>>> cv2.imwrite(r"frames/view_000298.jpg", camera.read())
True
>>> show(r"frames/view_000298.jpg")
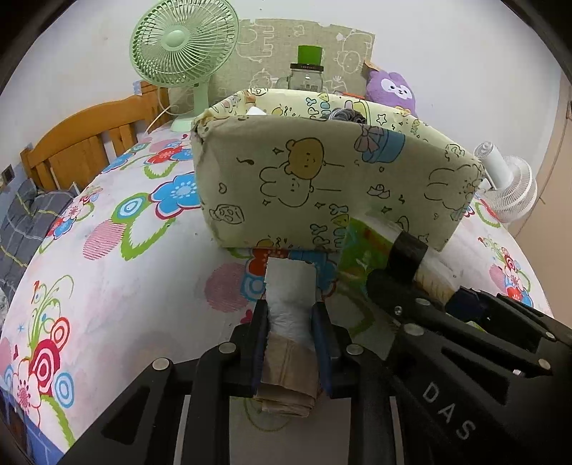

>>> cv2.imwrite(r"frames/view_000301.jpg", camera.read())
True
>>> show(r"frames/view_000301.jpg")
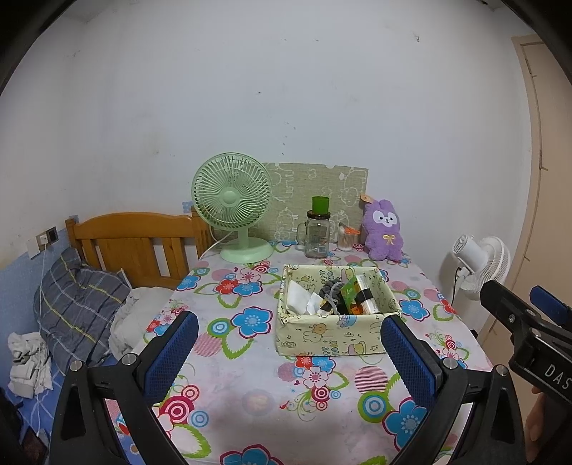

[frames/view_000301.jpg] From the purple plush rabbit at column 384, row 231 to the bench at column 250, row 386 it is 59.3 cm.
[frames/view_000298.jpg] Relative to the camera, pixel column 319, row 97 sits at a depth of 19.6 cm.
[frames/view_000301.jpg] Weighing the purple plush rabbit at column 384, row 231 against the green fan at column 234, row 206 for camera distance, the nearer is the green fan.
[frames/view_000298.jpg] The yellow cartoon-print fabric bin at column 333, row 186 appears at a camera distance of 11.7 cm.
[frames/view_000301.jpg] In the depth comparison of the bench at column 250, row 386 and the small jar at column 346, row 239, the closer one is the bench.
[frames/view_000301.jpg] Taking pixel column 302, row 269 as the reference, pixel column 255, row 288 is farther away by 9.9 cm.
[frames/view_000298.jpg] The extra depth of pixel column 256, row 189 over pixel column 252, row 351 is 3.9 cm.
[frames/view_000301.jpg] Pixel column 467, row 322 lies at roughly 101.2 cm from the camera.
